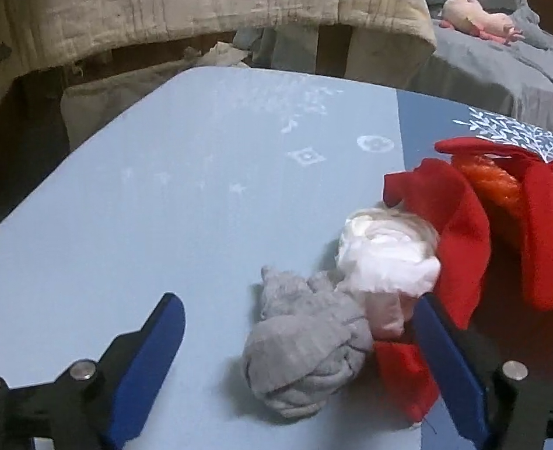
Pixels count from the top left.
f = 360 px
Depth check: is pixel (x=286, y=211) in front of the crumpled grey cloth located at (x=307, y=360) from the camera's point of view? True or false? False
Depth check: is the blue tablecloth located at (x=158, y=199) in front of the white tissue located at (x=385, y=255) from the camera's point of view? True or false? False
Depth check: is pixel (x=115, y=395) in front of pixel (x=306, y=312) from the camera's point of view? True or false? True
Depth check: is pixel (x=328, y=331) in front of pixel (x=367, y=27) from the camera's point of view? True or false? True
